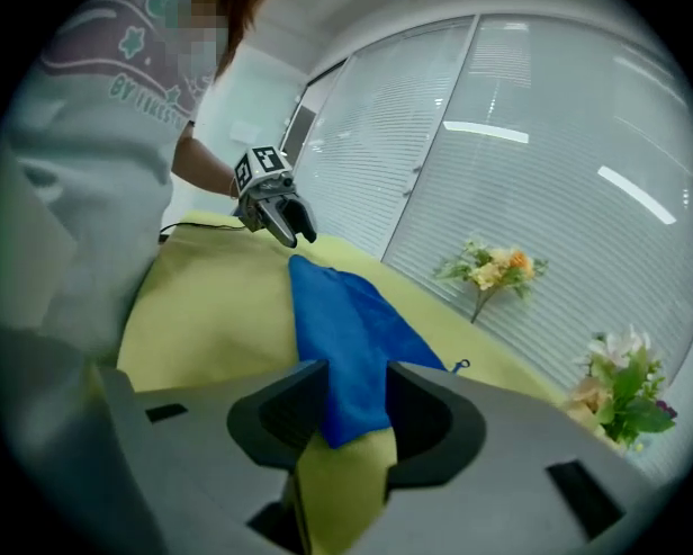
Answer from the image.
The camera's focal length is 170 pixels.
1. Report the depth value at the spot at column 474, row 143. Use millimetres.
378 mm
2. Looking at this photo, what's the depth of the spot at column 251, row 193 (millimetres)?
253 mm
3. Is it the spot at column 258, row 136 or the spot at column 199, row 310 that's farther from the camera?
The spot at column 258, row 136
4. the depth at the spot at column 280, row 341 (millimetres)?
150 mm
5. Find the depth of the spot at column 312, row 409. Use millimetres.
87 mm
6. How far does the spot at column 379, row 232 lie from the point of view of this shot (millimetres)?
653 mm
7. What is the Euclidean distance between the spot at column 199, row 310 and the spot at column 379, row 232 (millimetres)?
622 mm
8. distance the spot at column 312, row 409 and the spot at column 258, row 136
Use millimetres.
2426 mm
